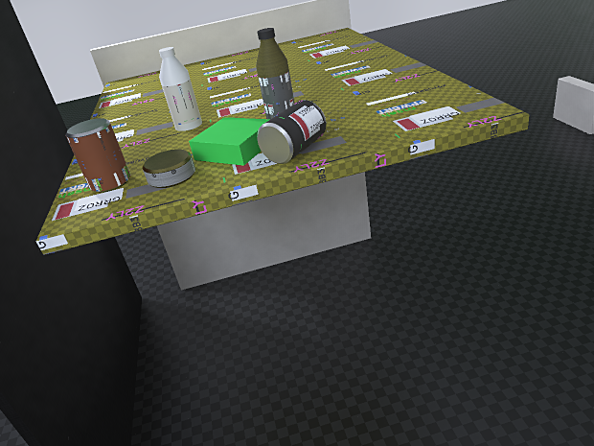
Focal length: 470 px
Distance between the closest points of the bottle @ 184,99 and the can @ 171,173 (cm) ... 17.8 centimeters
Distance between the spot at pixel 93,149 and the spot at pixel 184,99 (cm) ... 26.6 centimeters
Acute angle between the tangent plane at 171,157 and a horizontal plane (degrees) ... 0°
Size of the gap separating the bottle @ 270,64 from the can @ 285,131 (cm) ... 2.2 centimeters
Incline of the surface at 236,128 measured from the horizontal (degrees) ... 0°
